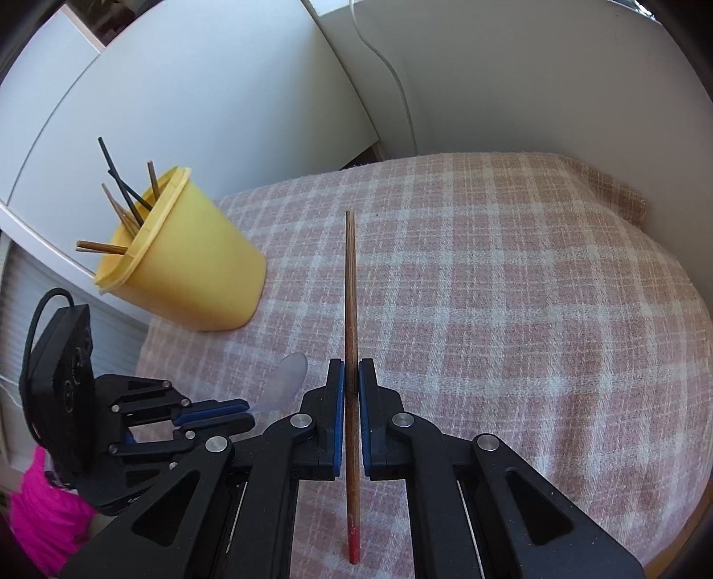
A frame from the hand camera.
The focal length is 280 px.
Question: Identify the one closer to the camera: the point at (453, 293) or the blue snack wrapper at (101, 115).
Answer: I don't see the blue snack wrapper anywhere in the frame.

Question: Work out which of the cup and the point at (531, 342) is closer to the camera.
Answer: I'd say the point at (531, 342).

